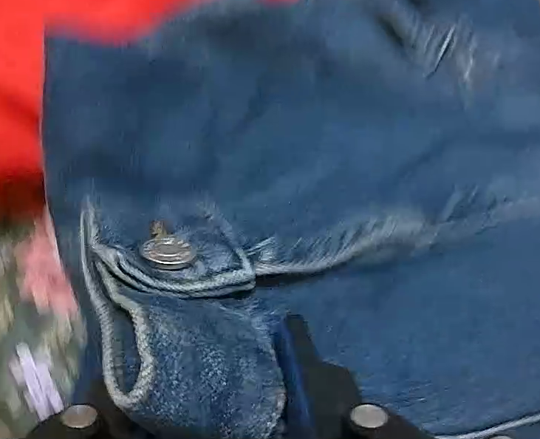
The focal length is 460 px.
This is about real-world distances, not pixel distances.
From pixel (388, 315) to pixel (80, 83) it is 142 millimeters.
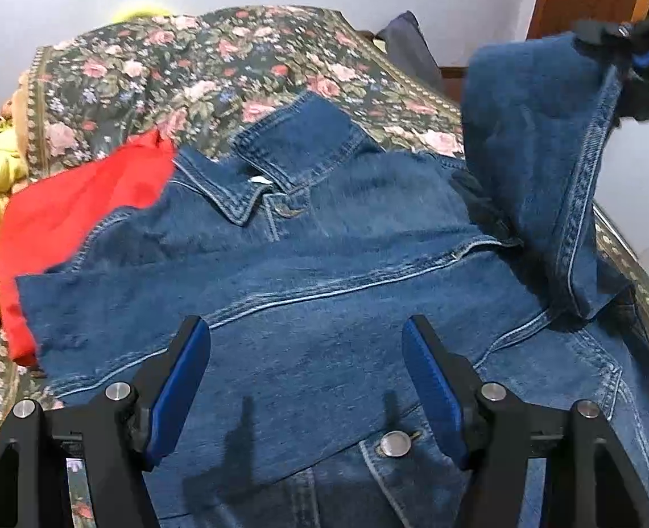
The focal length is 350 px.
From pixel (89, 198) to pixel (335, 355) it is 312 millimeters.
